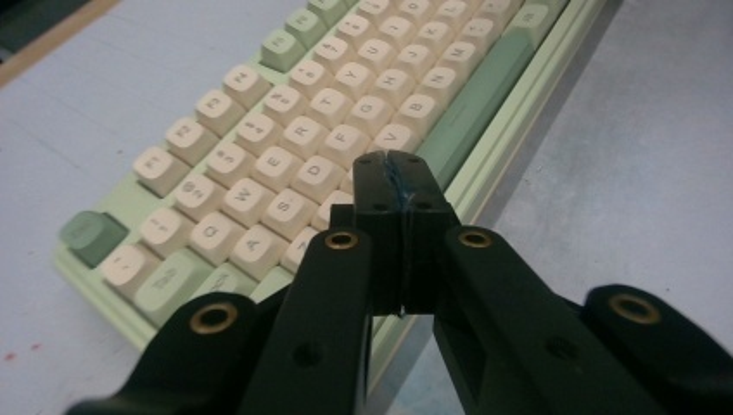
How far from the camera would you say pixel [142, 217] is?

Approximately 159 mm.

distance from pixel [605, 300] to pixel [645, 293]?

Approximately 8 mm.

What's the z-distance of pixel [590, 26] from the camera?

Approximately 206 mm.

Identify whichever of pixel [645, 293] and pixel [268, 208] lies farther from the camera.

Pixel [268, 208].

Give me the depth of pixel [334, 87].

Approximately 176 mm.

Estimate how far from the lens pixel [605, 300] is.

Approximately 63 mm.

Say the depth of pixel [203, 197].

Approximately 151 mm.

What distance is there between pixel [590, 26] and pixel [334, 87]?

Approximately 149 mm.

